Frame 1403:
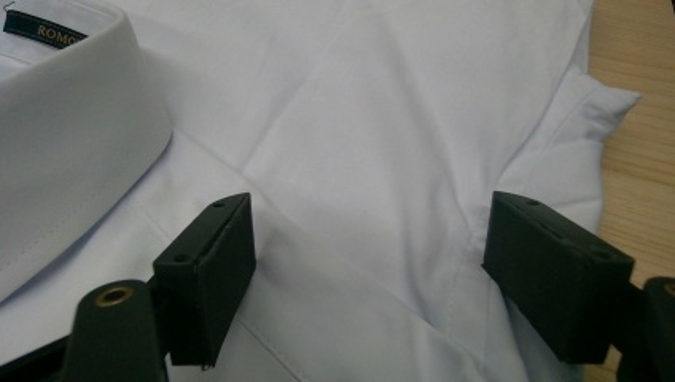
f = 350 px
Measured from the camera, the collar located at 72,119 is 0.10 meters away.
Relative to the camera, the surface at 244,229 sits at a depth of 0.08 meters.
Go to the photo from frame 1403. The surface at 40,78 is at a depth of 0.09 meters.
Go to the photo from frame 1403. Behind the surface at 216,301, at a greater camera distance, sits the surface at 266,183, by 0.05 meters.
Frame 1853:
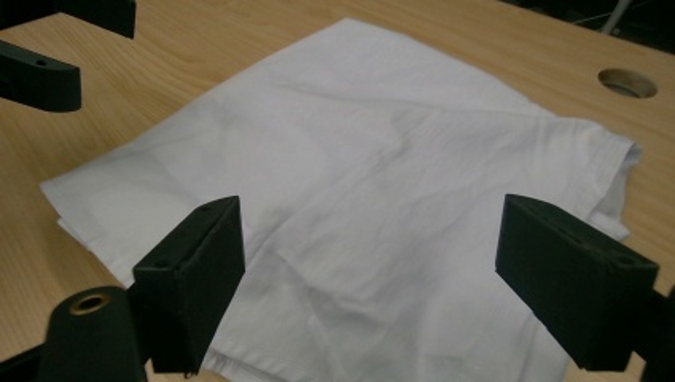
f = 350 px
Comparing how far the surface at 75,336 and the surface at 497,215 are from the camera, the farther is the surface at 497,215.
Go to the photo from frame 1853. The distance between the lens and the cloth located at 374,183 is 0.21 meters.
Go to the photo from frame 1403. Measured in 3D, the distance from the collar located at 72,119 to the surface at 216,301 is 0.07 meters.
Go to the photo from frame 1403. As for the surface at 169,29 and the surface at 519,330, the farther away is the surface at 169,29.
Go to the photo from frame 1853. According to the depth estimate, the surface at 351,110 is 0.24 meters from the camera.
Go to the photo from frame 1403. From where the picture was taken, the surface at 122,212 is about 0.12 meters away.
